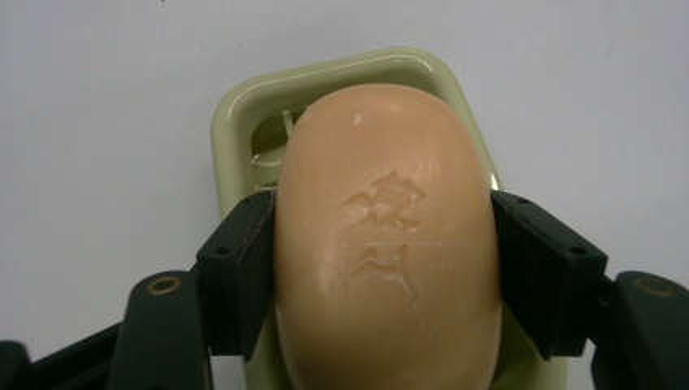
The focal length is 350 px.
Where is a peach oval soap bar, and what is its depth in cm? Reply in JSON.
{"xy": [389, 303], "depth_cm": 7.2}
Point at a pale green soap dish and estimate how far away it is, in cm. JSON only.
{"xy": [259, 109], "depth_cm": 12.3}
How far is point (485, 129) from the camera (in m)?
0.148
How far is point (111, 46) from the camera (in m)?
0.164
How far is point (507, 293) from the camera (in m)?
0.084
